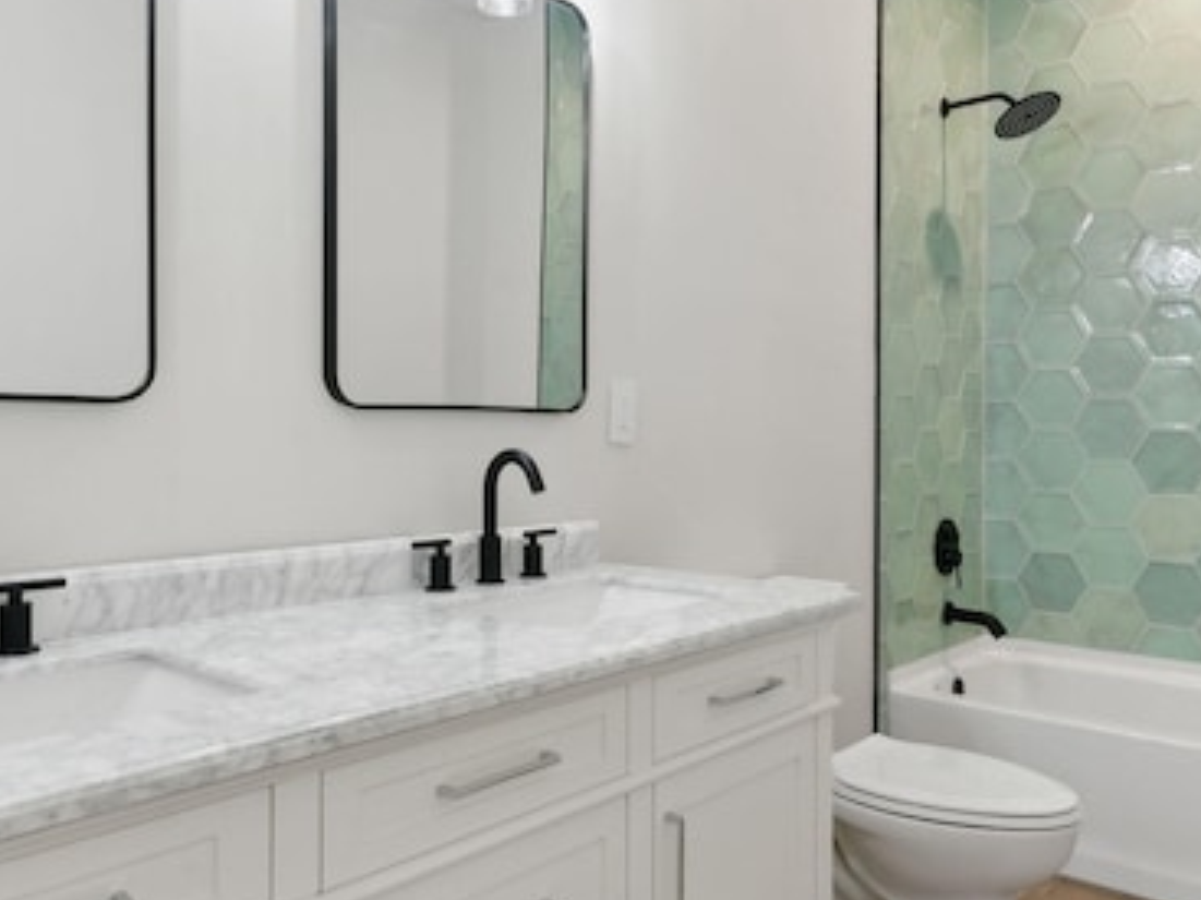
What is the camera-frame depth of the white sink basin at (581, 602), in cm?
176.2
